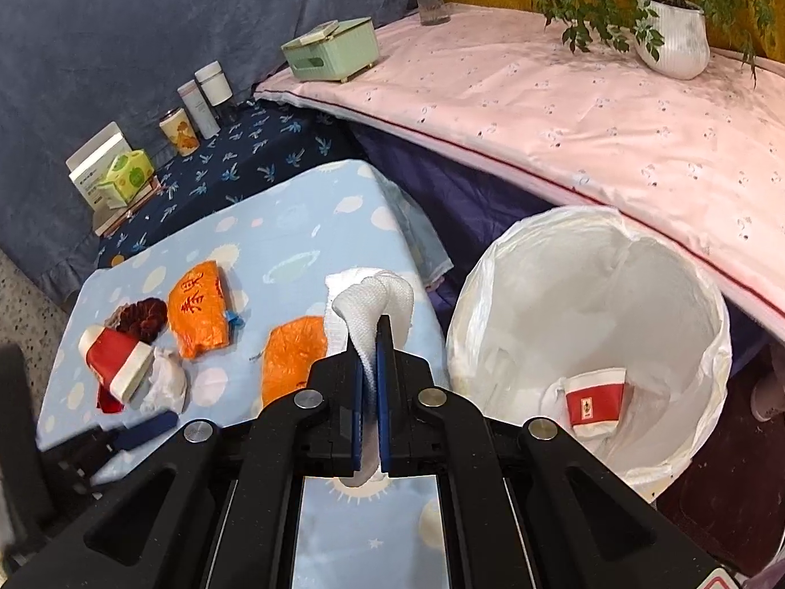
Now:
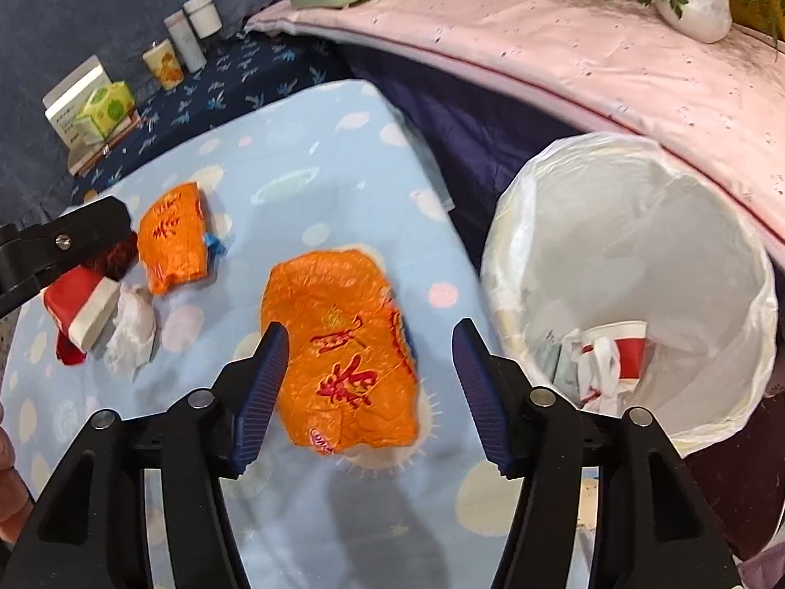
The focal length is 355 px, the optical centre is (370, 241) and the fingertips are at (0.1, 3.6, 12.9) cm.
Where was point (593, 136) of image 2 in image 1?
[554, 212]
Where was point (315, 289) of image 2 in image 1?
[303, 345]
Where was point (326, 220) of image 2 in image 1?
[325, 299]
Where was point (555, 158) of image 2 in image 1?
[517, 238]
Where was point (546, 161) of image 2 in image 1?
[508, 242]
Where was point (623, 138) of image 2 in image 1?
[583, 210]
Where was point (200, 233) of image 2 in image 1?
[221, 310]
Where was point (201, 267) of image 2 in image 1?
[223, 338]
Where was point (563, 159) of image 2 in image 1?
[525, 237]
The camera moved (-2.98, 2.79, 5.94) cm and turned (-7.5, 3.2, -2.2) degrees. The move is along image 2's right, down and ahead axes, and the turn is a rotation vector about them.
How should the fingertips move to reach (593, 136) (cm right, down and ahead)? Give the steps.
Match in image 1: (554, 212)
Lens distortion: too large to triangulate
Depth by eye ≈ 24.0 cm
Right of the camera ≈ 18.3 cm
Down from the camera ≈ -8.7 cm
From the fingertips = (right, down, depth) - fingertips = (18.3, -8.7, 24.0) - (0.1, 3.6, 12.9) = (18.2, -12.3, 11.1) cm
Between the fingers? no
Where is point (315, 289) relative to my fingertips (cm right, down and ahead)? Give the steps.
Match in image 1: (303, 345)
Lens distortion: too large to triangulate
Depth by eye ≈ 22.1 cm
Right of the camera = (x - centre x) × depth / focal length = (315 - 370) × 22.1 / 355 = -3.4 cm
Down from the camera = (y - centre y) × depth / focal length = (289 - 241) × 22.1 / 355 = 3.0 cm
From the fingertips = (right, down, depth) - fingertips = (-3.4, 3.0, 22.1) - (0.1, 3.6, 12.9) = (-3.5, -0.6, 9.2) cm
Between the fingers? no
